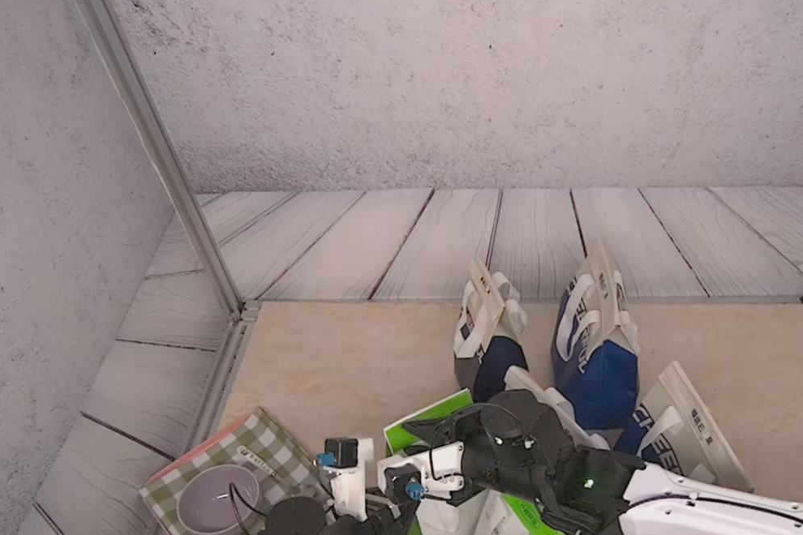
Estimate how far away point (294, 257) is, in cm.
119.4
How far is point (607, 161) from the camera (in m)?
1.043
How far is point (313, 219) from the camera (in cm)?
112.9
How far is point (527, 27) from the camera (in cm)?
88.1
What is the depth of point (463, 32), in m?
0.883
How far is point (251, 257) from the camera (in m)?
1.191
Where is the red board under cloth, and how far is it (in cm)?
(253, 413), 105.3 cm
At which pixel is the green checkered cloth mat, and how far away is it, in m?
(252, 442), 1.023 m
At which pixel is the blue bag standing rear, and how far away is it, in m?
(596, 370), 0.947 m
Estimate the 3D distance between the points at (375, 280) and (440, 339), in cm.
33.7
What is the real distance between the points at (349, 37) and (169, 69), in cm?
27.6
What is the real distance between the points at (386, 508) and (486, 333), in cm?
31.6
